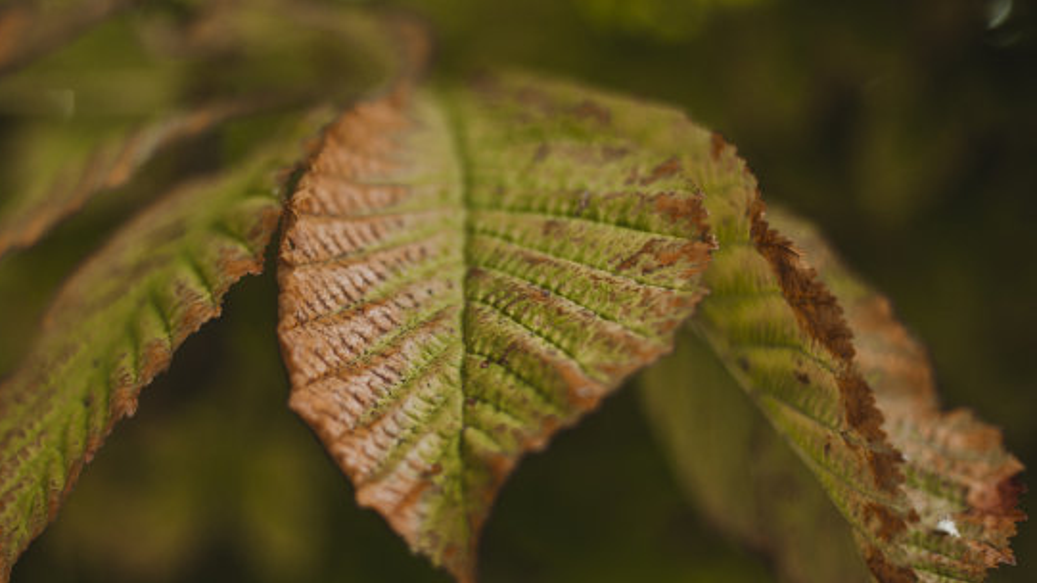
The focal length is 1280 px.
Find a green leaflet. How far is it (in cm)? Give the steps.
Pixel: (480, 286)
Edge pixels: (349, 474), (610, 98)
Size in pixels = √((610 - 349)² + (474 - 98)²) = 458 px
Real size ≈ 8.0 cm
Depth = focal length · real size / size in pixels = 1280 · 8.0 / 458 = 22.4 cm
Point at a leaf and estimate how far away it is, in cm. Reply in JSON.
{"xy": [850, 419], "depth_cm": 21.6}
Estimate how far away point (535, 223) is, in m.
0.242
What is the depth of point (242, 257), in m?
0.230
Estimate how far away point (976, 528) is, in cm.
23.5
